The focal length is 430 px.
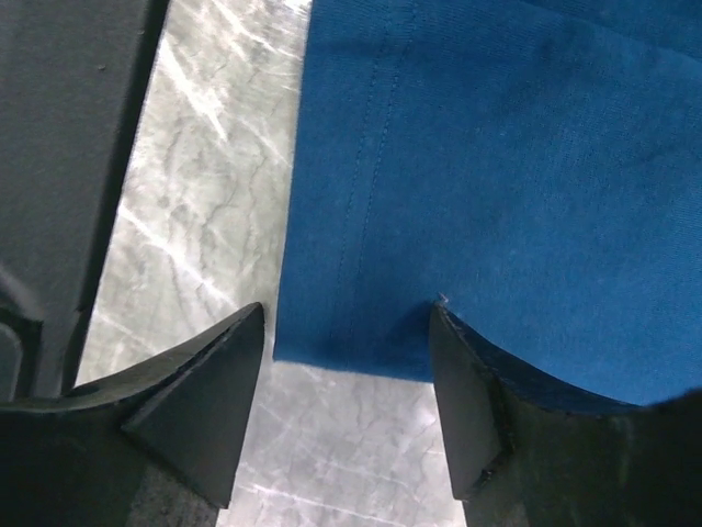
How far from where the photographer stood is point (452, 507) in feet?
0.60

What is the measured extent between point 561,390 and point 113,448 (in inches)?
2.90

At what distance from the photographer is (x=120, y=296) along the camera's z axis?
15.3 cm

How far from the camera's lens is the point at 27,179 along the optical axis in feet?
0.46

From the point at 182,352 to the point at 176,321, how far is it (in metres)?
0.06

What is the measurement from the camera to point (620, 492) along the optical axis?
4.4 cm

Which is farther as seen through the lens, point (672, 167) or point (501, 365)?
point (672, 167)

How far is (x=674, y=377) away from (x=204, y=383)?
0.545 ft

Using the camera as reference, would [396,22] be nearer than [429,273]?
Yes

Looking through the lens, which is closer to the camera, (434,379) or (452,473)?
(452,473)

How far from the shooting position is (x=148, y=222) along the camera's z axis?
0.14m

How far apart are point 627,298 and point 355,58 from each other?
0.400 ft

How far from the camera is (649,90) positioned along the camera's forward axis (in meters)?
0.13

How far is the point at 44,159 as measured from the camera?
0.14m

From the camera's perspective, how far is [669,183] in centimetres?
13.8

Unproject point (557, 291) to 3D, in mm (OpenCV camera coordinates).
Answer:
(69, 11, 150)

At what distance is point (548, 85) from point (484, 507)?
0.12 meters

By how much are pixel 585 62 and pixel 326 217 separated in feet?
0.30

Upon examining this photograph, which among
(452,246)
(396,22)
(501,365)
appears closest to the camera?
(501,365)

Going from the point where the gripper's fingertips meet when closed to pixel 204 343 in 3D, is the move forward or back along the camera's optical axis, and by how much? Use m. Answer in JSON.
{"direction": "back", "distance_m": 0.044}

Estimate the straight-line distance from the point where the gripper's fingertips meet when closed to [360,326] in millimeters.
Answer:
10

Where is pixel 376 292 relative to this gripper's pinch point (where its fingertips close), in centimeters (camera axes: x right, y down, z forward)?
(1.1, -0.7, 0.3)

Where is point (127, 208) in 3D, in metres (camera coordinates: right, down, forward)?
(-0.077, -0.018, 0.143)

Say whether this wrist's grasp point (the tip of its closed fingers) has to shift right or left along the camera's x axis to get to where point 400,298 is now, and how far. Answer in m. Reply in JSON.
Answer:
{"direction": "right", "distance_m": 0.020}

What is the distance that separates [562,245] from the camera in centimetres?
14.5

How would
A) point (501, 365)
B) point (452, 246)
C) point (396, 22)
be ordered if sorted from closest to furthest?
point (501, 365), point (396, 22), point (452, 246)

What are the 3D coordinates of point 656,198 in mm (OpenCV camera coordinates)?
(97, -21, 139)
